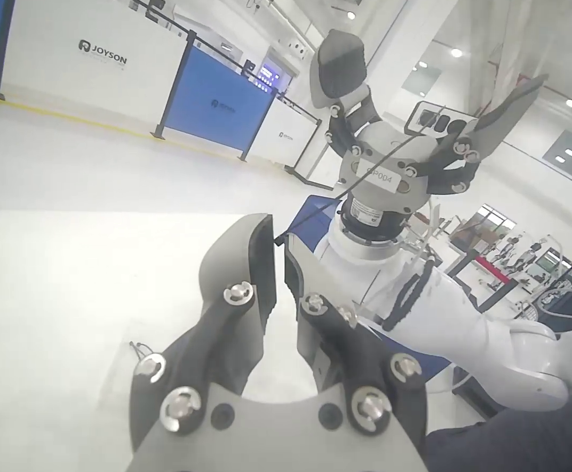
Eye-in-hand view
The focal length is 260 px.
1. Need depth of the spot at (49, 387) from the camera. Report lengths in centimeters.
25.0
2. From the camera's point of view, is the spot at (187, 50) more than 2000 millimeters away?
Yes
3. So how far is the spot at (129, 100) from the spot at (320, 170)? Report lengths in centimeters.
378.1
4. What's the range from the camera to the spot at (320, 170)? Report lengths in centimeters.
558.9
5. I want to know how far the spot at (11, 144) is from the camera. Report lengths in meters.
1.610
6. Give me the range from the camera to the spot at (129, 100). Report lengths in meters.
2.735
